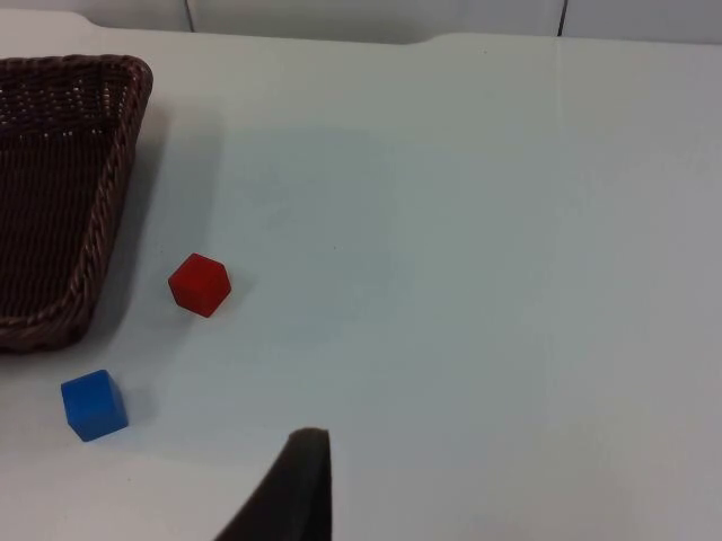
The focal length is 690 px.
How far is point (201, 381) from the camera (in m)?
0.46
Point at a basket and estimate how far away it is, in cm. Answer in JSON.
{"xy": [112, 185], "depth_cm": 48.9}
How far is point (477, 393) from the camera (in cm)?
44.7
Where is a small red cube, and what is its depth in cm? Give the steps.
Position in the image: (201, 285)
Opposite edges: (181, 306), (220, 263)
Size in pixels = √((220 − 181)² + (306 − 263)²) = 58 px
Physical size ≈ 4.3 cm
Depth = focal length × physical size / size in pixels = 690 × 4.3 / 58 = 51.2 cm
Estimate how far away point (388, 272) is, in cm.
51.7
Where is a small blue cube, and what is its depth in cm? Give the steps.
Position in the image: (94, 405)
Opposite edges: (82, 375), (104, 435)
Size in pixels = √((104 − 82)² + (435 − 375)²) = 64 px
Physical size ≈ 4.0 cm
Depth = focal length × physical size / size in pixels = 690 × 4.0 / 64 = 43.1 cm
